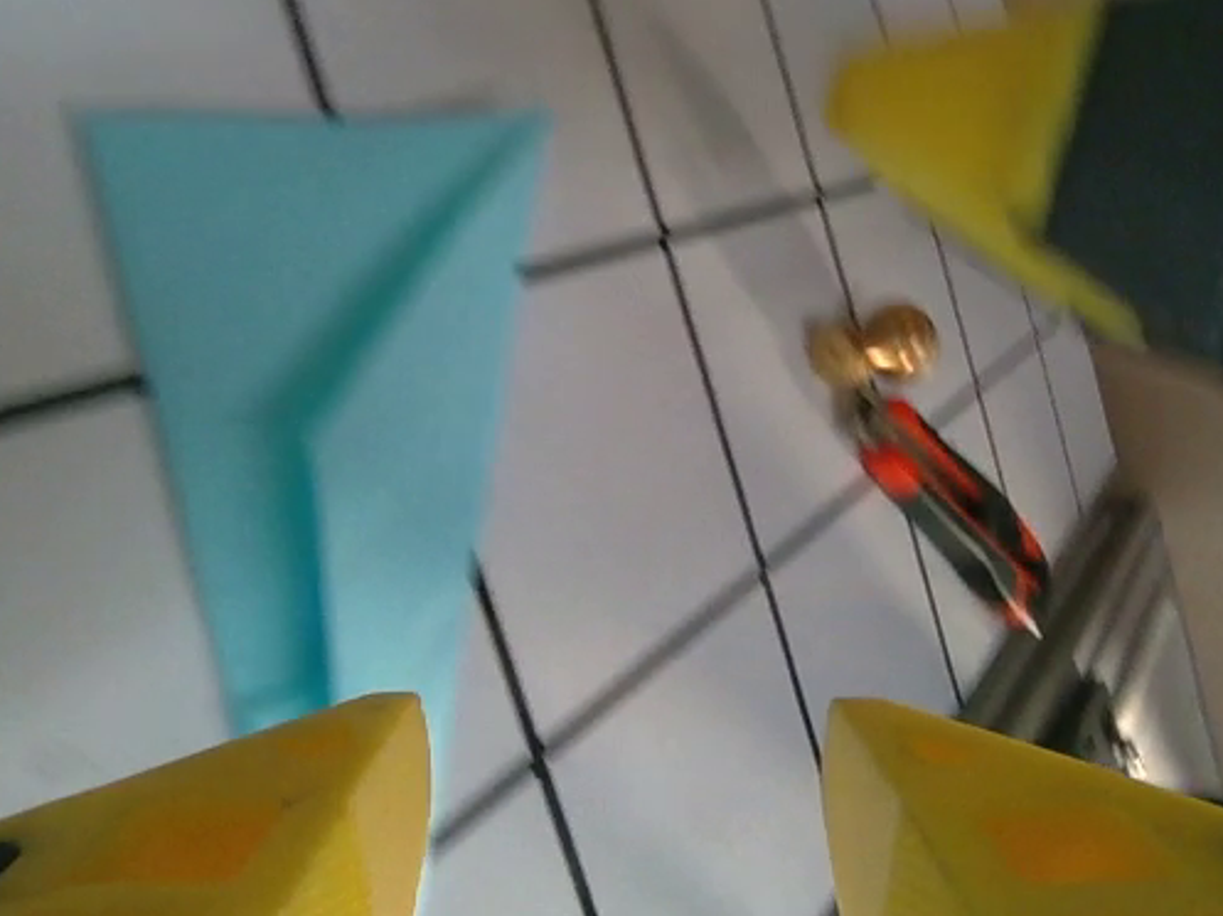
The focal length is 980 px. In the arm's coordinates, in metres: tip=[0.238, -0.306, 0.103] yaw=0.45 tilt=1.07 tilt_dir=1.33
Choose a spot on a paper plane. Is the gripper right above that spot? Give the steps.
Paper plane: pixel (318, 409)
Going straight down, the gripper lands at: (163, 712)
Gap right in the picture ≈ 0.022 m
Gap up in the picture ≈ 0.054 m
Picture right, in the arm's axes = (cos(yaw), sin(yaw)) = (cos(0.45), sin(0.45)) = (0.900, 0.435)
Picture up, in the arm's axes = (-sin(yaw), cos(yaw)) = (-0.435, 0.900)
Move = gap right × picture right + gap up × picture up = 0.022 × (0.900, 0.435) + 0.054 × (-0.435, 0.900) = (-0.004, 0.058) m
New position = tip + move = (0.238, -0.306) + (-0.004, 0.058) = (0.234, -0.248) m
Distance to move = √((-0.004)² + 0.058²) = 0.058 m
Lined up (within 0.02 m)? 0.058 ≥ 0.02, so no
